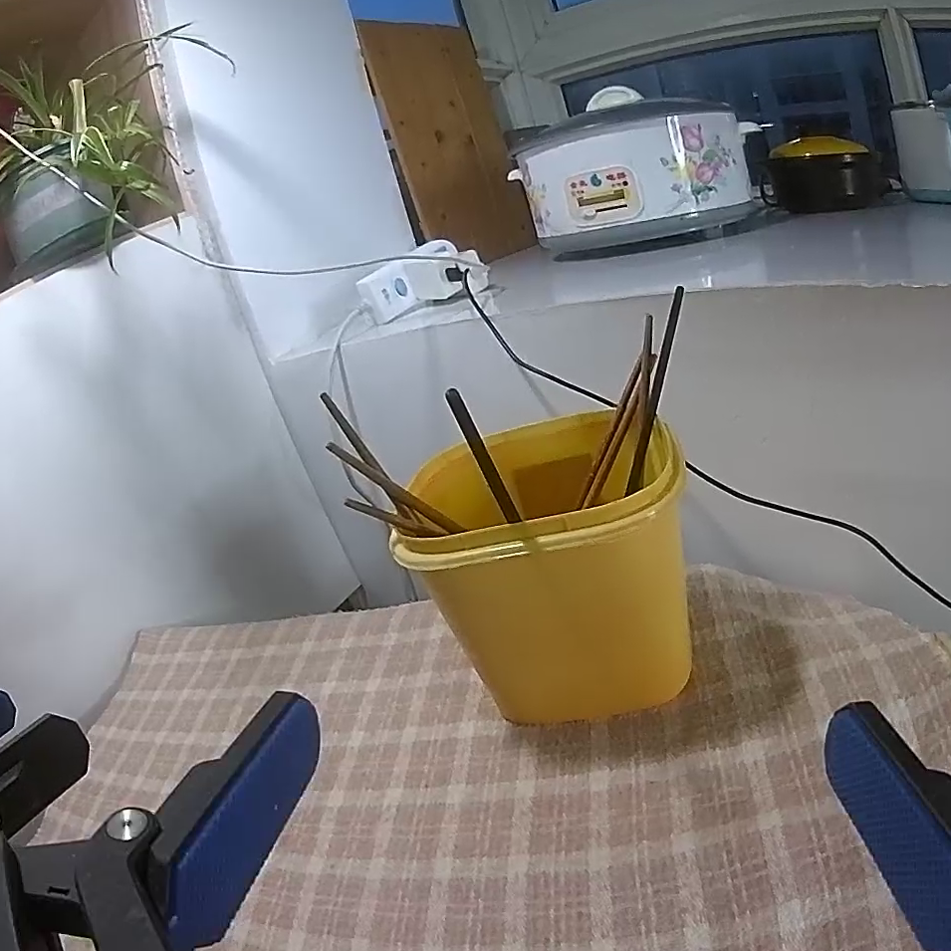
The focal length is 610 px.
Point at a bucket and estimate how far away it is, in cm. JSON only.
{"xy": [565, 606], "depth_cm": 28.5}
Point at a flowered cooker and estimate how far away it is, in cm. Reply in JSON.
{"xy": [620, 174], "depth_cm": 54.5}
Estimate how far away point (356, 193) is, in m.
0.707
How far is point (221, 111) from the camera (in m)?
0.507
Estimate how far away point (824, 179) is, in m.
0.664
